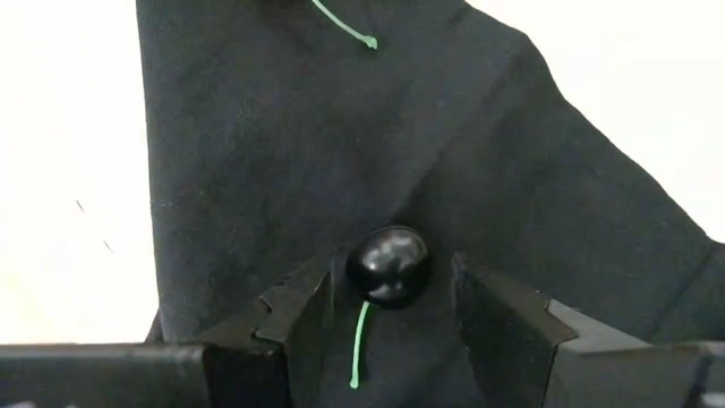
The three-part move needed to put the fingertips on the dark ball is 0.3 centimeters left, 0.6 centimeters up and 0.4 centimeters back.
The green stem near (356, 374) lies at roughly 12.0 centimeters from the camera.
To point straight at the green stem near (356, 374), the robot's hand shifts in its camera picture down.
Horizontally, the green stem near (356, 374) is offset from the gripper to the left.
